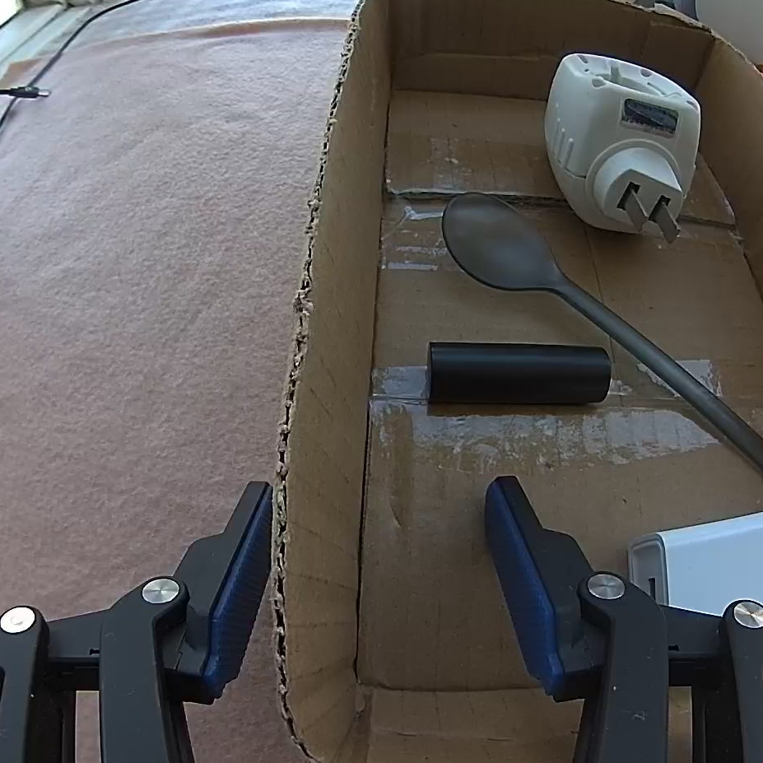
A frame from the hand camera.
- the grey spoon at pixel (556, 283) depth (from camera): 16.2 centimeters
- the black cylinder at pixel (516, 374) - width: 1.7 centimeters
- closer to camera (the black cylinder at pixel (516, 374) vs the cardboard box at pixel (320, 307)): the cardboard box
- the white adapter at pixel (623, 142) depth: 13.7 centimeters
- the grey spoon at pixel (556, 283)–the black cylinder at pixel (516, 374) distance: 4.4 centimeters
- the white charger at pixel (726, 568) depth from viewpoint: 9.5 centimeters
